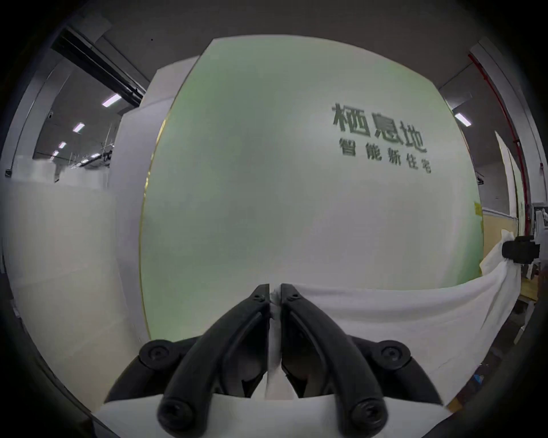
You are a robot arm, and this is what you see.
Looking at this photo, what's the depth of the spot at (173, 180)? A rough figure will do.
Approximately 11 inches.
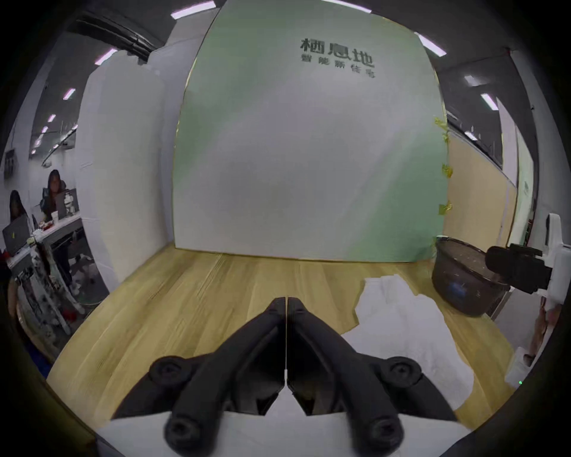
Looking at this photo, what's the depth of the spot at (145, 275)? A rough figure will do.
Approximately 15 inches.
